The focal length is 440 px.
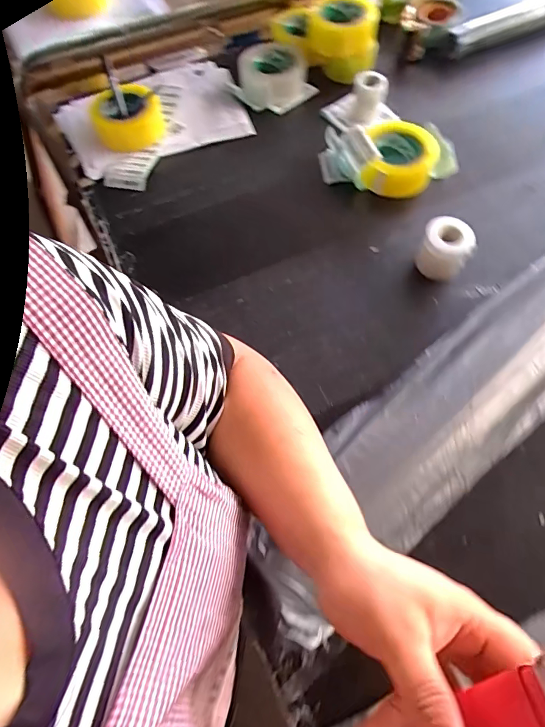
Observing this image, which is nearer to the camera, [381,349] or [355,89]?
[381,349]

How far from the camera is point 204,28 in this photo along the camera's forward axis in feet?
2.885

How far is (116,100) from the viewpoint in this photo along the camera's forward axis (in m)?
0.800

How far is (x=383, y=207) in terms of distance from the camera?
0.746 metres

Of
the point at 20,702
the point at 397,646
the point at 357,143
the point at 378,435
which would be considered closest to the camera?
the point at 20,702

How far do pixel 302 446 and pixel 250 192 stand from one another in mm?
554

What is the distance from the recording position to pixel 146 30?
2.773 feet

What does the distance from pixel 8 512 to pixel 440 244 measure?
60.1 cm

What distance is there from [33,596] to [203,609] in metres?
0.117

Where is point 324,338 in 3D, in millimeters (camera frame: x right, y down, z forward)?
(74, -36, 632)

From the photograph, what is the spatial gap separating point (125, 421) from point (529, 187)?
0.783 meters

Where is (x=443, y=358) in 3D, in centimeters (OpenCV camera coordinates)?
(21.4, -0.6, 55.5)

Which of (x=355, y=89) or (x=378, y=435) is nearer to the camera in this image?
(x=378, y=435)

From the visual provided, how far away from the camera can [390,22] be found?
0.881 meters

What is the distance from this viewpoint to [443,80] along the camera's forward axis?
101.1 centimetres

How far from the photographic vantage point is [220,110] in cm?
84.9

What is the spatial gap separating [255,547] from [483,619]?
225 millimetres

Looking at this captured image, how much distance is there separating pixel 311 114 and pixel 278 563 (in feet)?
2.477

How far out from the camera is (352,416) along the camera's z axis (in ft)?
1.786

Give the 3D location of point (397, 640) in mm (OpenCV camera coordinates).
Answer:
(68, 150, 241)

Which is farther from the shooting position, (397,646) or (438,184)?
(438,184)

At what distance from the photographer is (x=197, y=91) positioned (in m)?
0.884

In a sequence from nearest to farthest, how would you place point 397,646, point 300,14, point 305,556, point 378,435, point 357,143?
point 397,646, point 305,556, point 378,435, point 357,143, point 300,14
